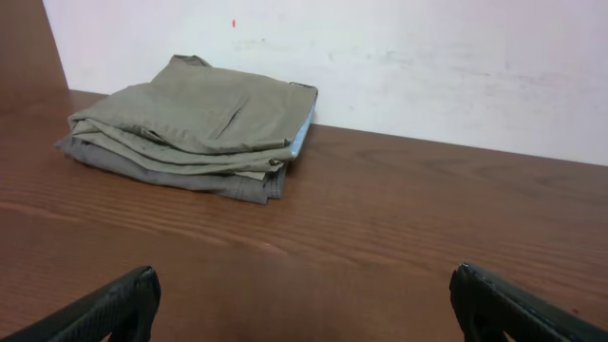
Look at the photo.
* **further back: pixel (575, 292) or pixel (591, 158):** pixel (591, 158)
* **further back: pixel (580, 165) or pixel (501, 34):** pixel (580, 165)
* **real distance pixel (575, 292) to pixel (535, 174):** 27.3 cm
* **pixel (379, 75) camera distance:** 53.8 cm
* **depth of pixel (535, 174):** 53.0 cm
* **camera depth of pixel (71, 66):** 59.7 cm
